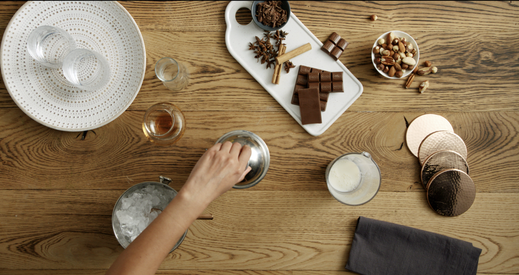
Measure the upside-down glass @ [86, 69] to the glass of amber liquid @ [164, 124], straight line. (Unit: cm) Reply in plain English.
A straight line from the upside-down glass @ [86, 69] to the glass of amber liquid @ [164, 124] would be 18.2 cm long.
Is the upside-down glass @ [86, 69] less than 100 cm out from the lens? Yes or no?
yes
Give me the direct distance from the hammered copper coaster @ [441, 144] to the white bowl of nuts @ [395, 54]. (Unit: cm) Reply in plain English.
The direct distance between the hammered copper coaster @ [441, 144] and the white bowl of nuts @ [395, 54] works out to 20.9 cm.
